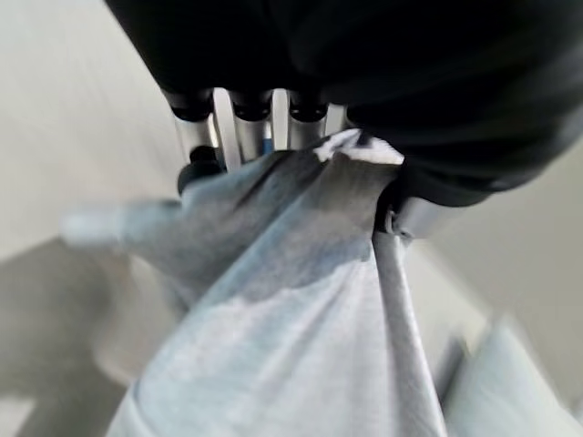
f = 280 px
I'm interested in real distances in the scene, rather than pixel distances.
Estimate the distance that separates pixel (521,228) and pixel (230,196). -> Approximately 610 millimetres.
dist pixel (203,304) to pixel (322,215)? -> Approximately 63 millimetres.
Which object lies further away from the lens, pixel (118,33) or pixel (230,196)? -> Pixel (118,33).
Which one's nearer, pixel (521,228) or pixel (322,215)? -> Pixel (322,215).
